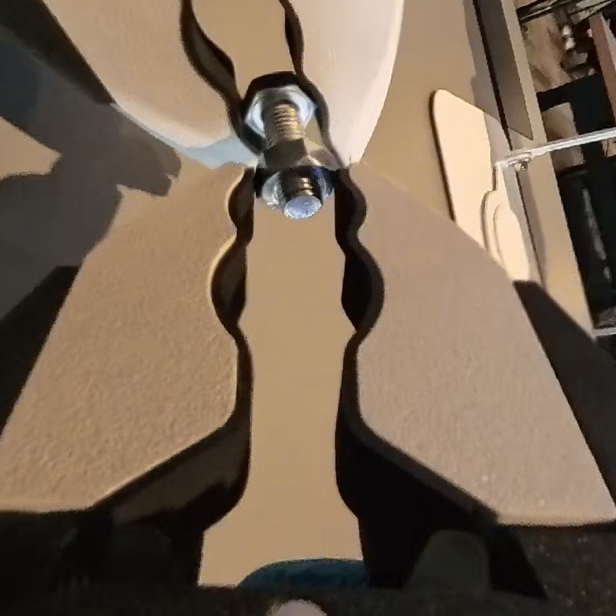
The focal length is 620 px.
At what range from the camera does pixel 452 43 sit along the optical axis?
1.552 feet

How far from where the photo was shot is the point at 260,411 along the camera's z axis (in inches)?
8.63

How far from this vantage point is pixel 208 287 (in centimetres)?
9.2

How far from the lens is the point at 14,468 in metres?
0.069

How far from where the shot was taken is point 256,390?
220 millimetres

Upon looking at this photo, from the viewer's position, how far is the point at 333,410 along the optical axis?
10.05 inches

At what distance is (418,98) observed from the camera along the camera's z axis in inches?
15.21

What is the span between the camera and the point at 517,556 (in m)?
0.067

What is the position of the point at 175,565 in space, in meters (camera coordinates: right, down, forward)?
(-0.013, 0.023, 0.062)

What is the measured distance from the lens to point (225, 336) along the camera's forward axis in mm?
85
